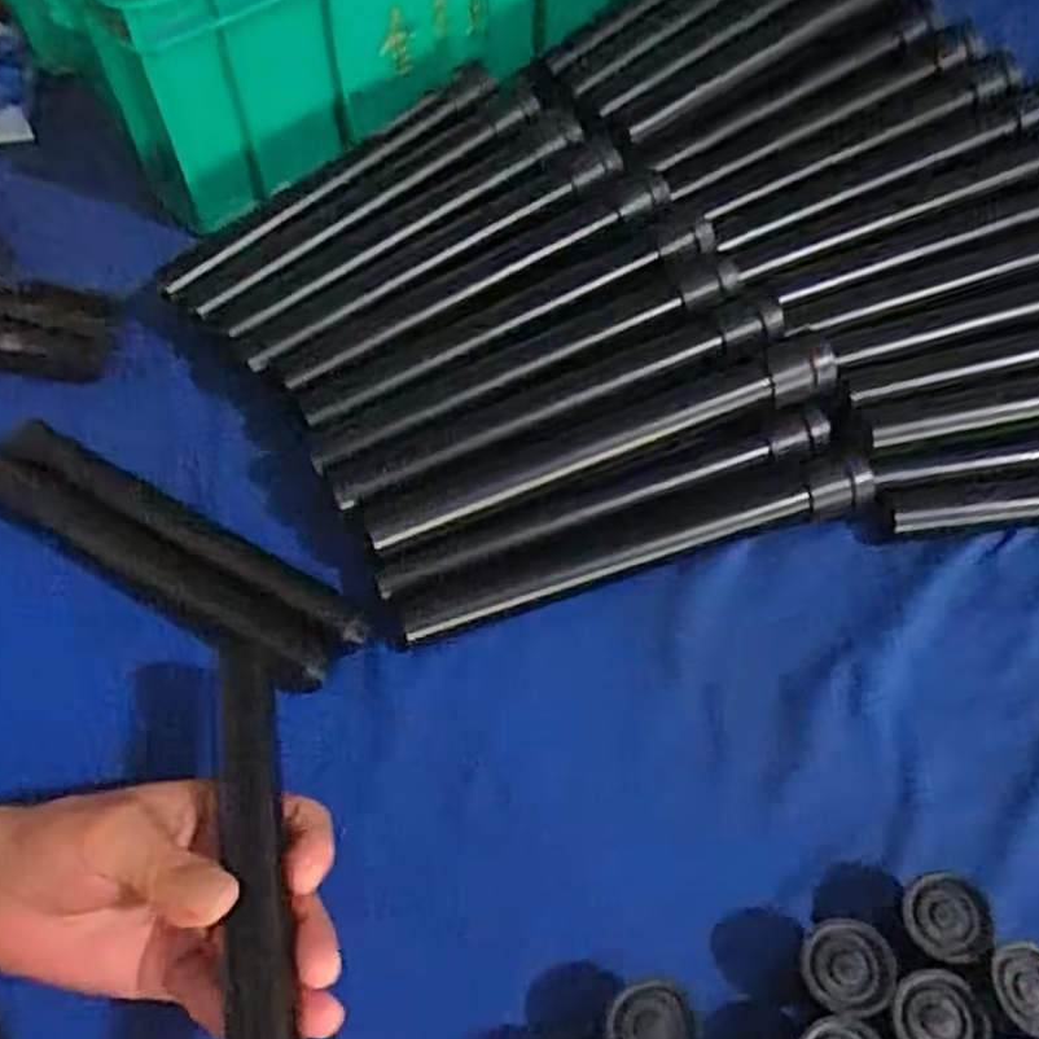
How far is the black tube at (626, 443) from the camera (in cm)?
47.6
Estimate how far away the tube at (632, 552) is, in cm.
47.3
